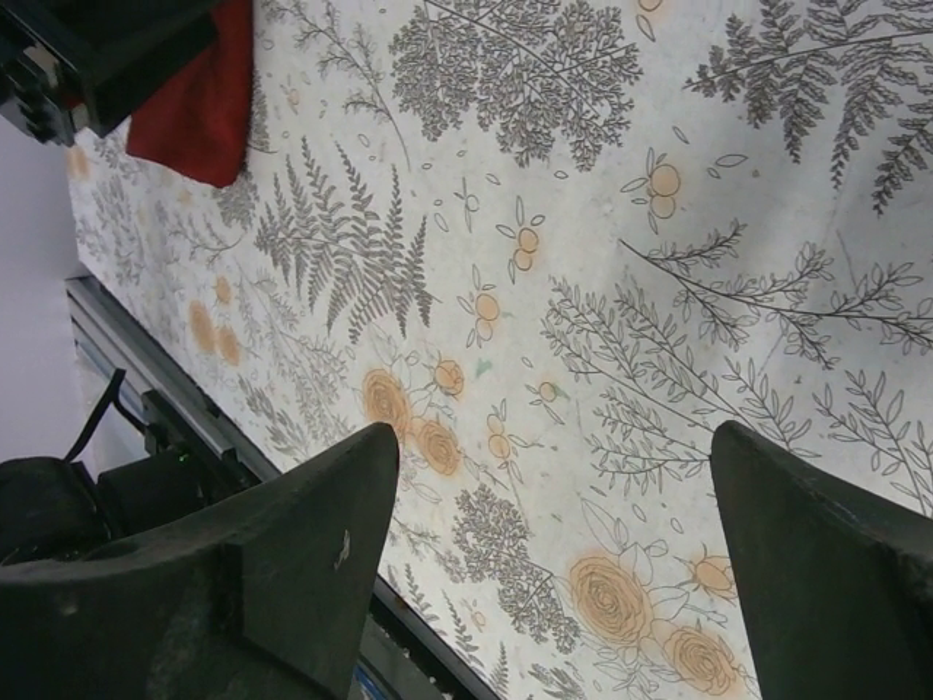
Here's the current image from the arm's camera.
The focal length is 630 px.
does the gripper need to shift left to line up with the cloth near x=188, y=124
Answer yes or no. yes
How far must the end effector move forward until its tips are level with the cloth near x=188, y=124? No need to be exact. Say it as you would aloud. twenty-three centimetres
